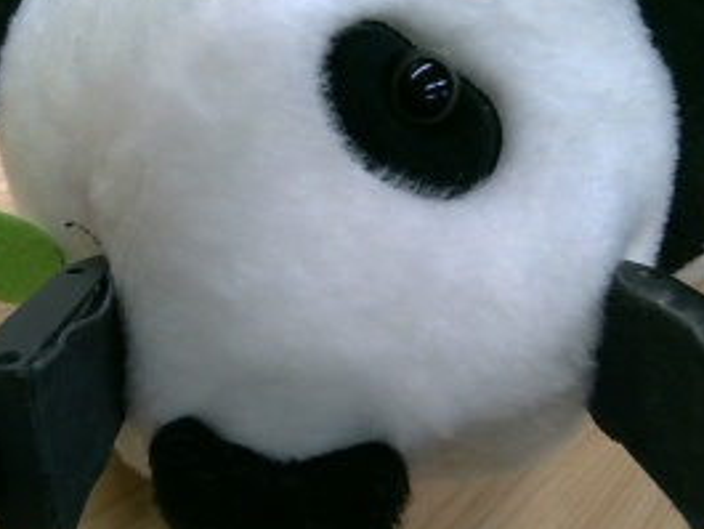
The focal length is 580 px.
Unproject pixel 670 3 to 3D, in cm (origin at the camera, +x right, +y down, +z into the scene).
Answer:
(4.1, -3.3, 7.9)

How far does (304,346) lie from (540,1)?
0.167ft

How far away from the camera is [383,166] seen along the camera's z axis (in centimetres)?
6.9

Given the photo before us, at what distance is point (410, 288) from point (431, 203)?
1.1cm

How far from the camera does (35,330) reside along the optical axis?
6.8 centimetres

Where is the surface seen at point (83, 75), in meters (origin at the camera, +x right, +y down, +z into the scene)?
(-0.037, -0.026, 0.076)

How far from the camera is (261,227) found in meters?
0.07

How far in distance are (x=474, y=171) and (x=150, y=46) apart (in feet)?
0.14

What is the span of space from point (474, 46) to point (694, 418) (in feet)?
0.16

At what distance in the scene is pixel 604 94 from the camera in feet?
0.25

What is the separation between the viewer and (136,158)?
70 millimetres

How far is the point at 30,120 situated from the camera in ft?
0.28

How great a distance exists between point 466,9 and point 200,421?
0.201 ft

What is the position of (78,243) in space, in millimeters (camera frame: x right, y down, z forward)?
(-47, -4, 95)

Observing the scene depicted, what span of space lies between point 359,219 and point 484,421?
32 mm

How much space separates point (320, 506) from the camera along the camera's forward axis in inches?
2.70

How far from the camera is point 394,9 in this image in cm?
7.0

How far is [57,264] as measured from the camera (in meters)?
0.10
